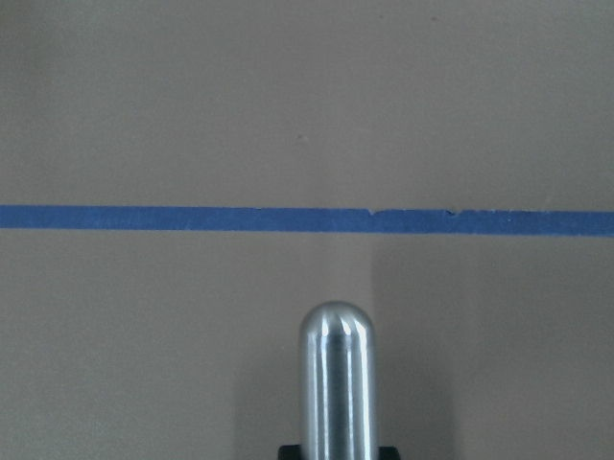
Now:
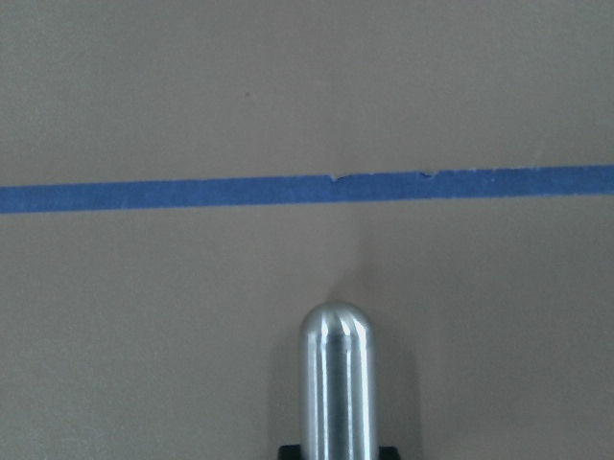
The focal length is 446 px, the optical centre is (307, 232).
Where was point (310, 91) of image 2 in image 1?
[354, 136]
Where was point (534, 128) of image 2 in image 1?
[546, 177]
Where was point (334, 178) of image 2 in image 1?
[372, 212]
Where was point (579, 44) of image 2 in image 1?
[587, 107]
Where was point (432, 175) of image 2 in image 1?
[456, 214]
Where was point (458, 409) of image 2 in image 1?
[472, 418]
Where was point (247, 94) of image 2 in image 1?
[300, 136]
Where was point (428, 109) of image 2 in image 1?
[455, 157]
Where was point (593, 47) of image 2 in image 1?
[598, 110]
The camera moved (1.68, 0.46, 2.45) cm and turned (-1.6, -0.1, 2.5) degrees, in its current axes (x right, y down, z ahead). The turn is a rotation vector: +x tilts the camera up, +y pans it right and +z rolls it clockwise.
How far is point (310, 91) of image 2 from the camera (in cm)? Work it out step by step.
Match in image 1: (354, 136)
Lens distortion: small
Corrected for the turn = (354, 136) rotated by (1.6, 0.1, -2.5) degrees = (351, 121)
Disparity in x = 351 - 310 = 41 px
Pixels from centre = 351 - 307 = 44 px
Depth = (focal length * move right - pixels from centre * move ahead) / disparity = (446 * 1.68 - 44 * 2.45) / 41 = (749.28 - 107.8) / 41 = 641.48 / 41 = 15.6 cm
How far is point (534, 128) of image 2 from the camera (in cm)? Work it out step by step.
Match in image 1: (546, 177)
Lens distortion: small
Corrected for the turn = (546, 177) rotated by (1.6, 0.1, -2.5) degrees = (545, 154)
Disparity in y = 154 - 128 = 26 px
Pixels from centre = 154 - 232 = -78 px
Depth = (focal length * move down - pixels from centre * move ahead) / disparity = (446 * 0.46 - (-78) * 2.45) / 26 = (205.16 - (-191.1)) / 26 = 396.26 / 26 = 15.2 cm
